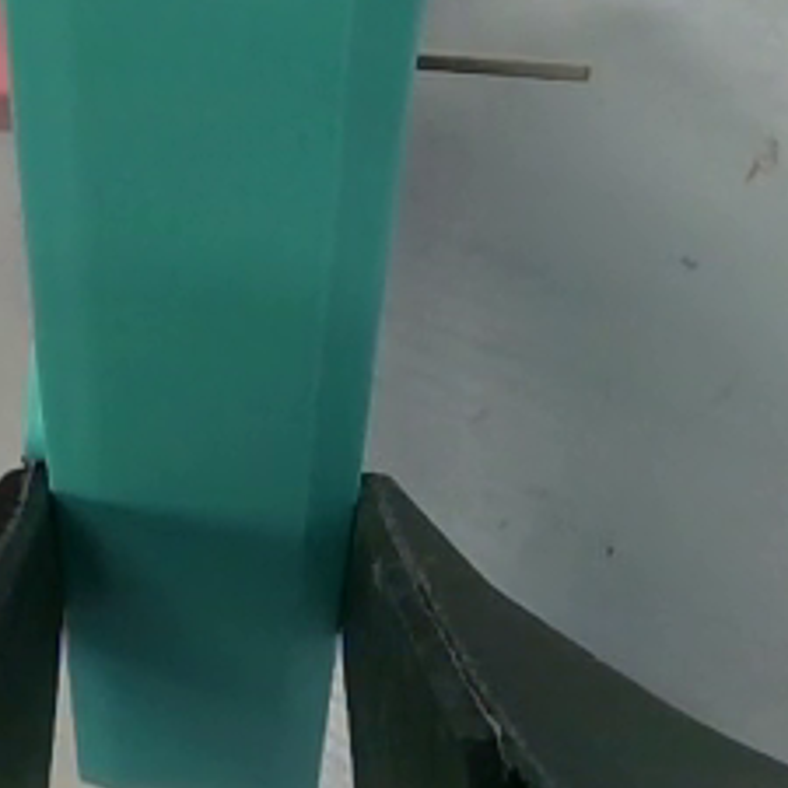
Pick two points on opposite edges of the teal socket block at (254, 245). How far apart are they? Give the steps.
True size: about 2.8 cm
Endpoints: (29, 245), (386, 245)
Apparent size = 386 - 29 = 357 px
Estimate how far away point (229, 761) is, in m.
0.16
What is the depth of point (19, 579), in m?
0.11
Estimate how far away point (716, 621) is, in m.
0.21
